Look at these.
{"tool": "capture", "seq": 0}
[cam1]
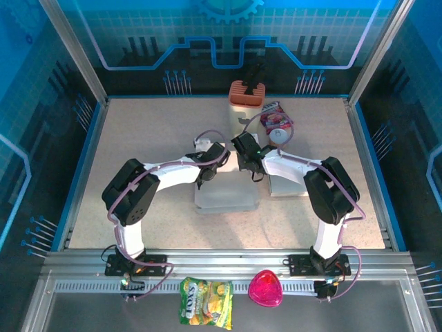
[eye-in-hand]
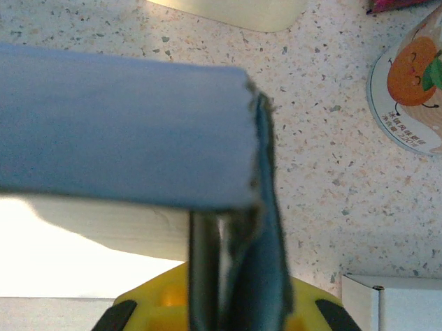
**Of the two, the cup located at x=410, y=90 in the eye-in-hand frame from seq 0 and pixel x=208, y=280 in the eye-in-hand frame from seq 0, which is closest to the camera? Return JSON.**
{"result": "pixel x=208, y=280 in the eye-in-hand frame from seq 0"}

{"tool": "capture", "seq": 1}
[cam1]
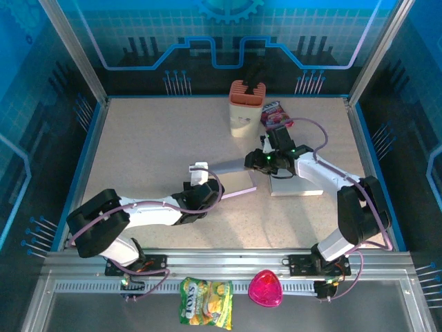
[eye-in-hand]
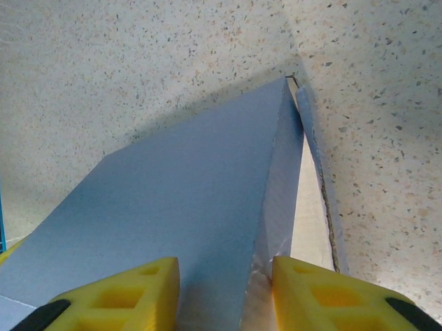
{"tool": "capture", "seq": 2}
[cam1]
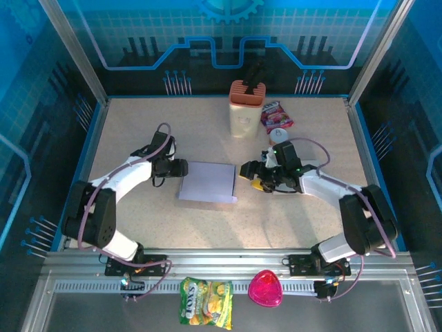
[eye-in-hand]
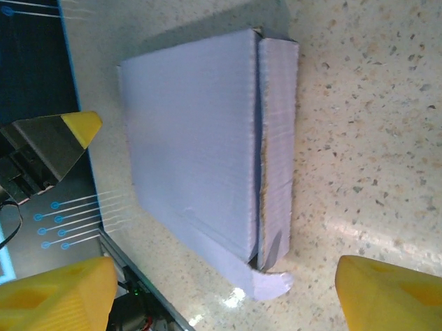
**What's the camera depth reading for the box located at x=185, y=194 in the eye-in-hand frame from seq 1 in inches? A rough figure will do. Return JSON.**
{"result_in": 5}

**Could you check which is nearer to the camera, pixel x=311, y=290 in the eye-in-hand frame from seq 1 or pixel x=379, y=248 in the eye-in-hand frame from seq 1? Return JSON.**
{"result": "pixel x=311, y=290 in the eye-in-hand frame from seq 1"}

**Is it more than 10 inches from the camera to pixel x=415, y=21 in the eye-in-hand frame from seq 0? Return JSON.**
{"result": false}

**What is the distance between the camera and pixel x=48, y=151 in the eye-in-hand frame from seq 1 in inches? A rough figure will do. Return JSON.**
{"result_in": 16}

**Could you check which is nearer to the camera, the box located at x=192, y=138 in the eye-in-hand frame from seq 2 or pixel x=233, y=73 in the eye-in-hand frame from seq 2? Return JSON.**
{"result": "pixel x=233, y=73 in the eye-in-hand frame from seq 2"}

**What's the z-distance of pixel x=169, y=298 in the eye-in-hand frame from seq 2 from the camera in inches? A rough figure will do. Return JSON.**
{"result_in": 16}

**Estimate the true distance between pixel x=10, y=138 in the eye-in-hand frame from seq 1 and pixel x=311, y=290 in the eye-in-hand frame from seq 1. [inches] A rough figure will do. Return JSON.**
{"result_in": 23}

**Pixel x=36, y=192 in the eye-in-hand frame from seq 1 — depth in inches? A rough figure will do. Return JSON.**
{"result_in": 17}

